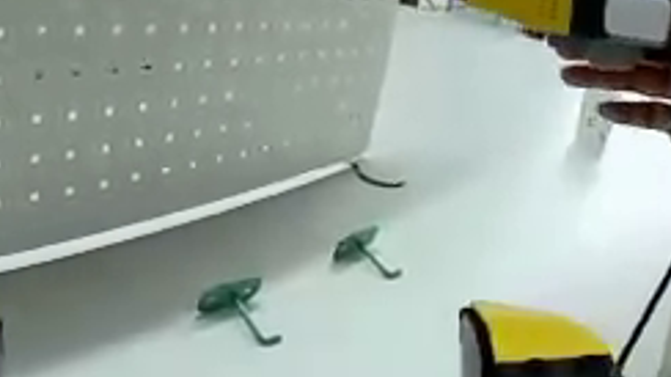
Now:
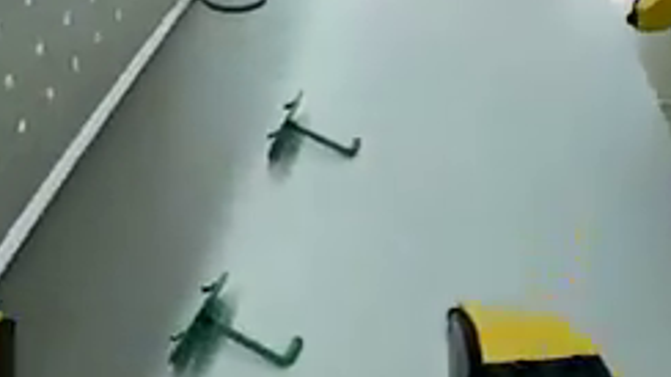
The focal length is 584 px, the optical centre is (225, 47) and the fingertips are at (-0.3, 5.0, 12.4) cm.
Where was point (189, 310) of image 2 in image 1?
[223, 281]
